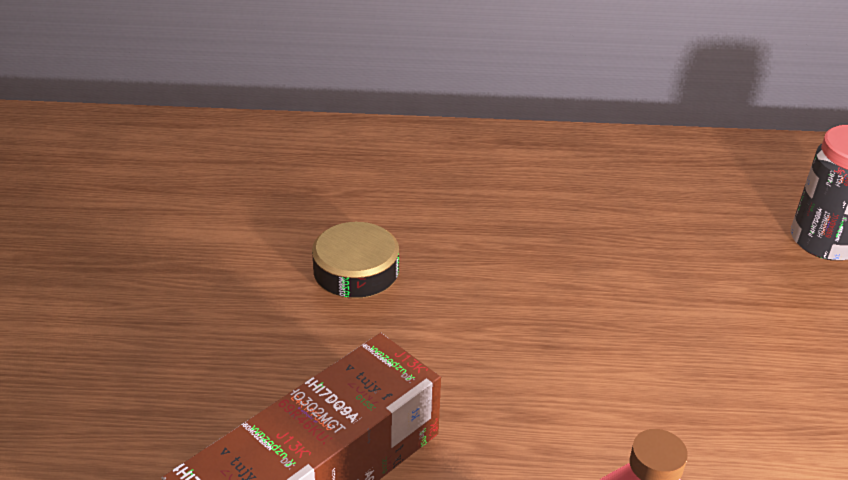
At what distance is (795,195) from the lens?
1.073 meters

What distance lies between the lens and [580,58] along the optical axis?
4.156 feet

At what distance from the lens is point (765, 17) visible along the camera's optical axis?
48.07 inches

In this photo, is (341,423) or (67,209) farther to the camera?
(67,209)

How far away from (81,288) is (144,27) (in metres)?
0.474

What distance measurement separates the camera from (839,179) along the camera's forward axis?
923mm

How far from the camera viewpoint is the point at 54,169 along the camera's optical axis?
108.0 centimetres

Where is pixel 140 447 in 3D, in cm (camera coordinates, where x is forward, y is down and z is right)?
(77.4, 16.9, -23.0)

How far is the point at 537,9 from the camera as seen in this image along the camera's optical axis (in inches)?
48.26

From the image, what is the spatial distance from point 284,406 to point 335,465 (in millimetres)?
62

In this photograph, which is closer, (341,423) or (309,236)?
(341,423)

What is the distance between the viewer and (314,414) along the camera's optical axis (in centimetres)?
71.4

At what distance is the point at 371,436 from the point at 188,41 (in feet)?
2.456

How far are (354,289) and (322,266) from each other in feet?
0.123

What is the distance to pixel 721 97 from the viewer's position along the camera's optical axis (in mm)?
1295

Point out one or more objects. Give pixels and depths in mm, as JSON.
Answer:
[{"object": "can", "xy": [355, 260], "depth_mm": 911}]

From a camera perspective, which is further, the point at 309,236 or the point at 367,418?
the point at 309,236

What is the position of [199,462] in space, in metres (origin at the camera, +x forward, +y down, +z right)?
(0.677, 0.158, -0.160)
